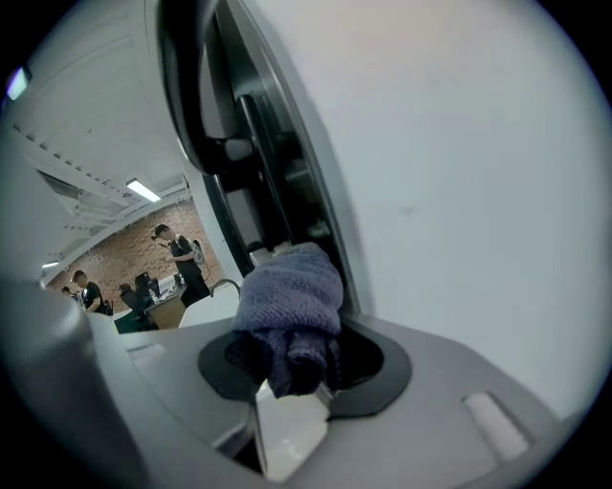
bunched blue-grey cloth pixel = x=291, y=287
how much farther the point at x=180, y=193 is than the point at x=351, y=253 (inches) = 102.6
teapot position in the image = not in view
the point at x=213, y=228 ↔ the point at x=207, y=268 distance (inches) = 27.8
